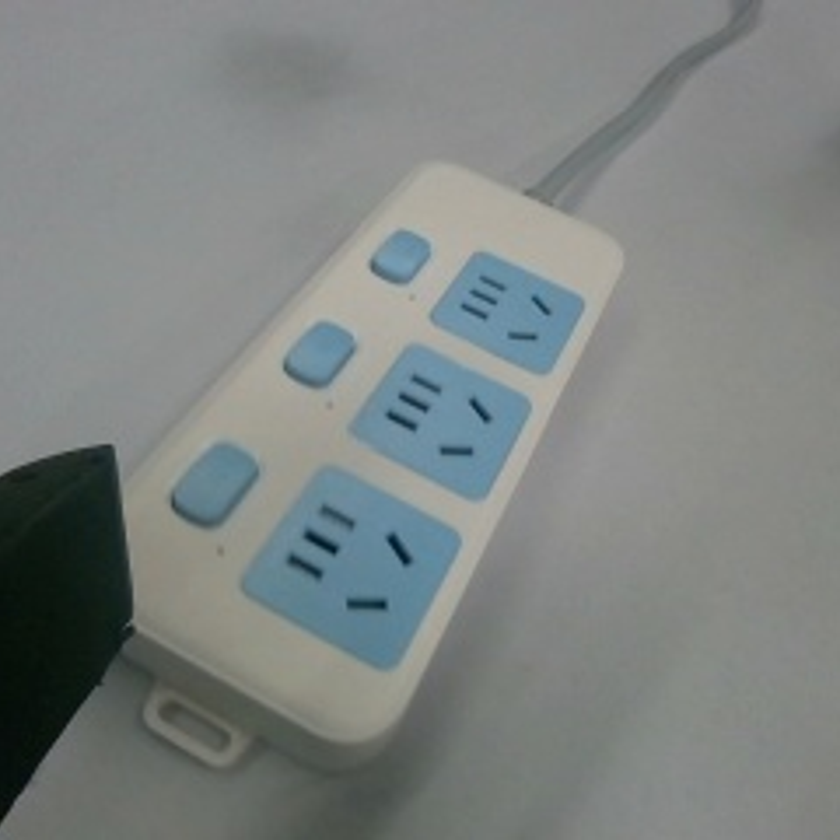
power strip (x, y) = <376, 474>
